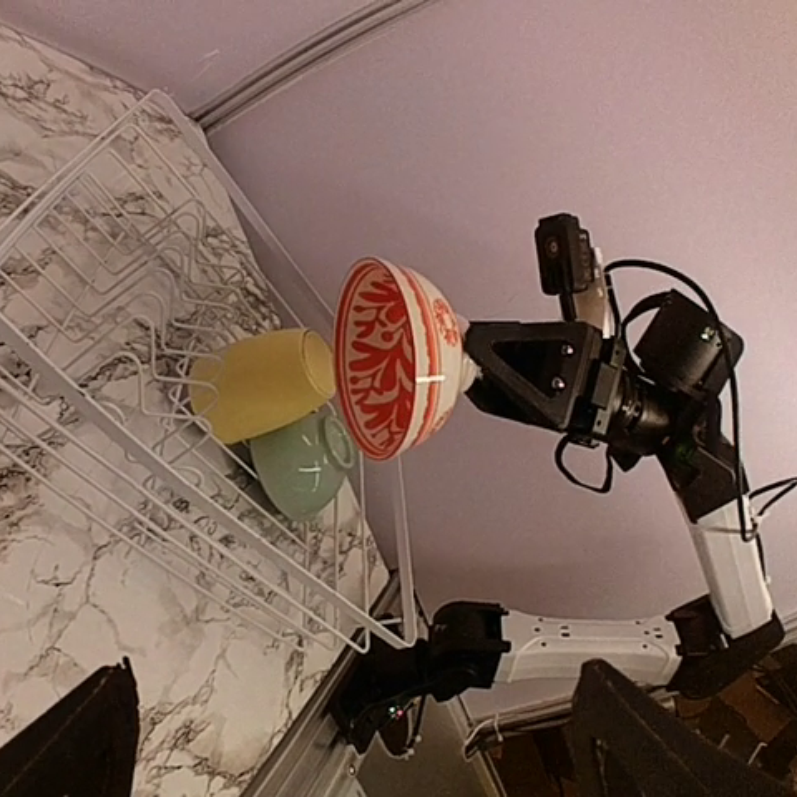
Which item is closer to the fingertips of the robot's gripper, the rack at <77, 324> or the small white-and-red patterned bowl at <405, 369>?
the small white-and-red patterned bowl

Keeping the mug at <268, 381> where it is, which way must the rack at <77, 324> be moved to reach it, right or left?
right

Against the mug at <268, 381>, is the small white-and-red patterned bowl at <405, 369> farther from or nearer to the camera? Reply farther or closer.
closer

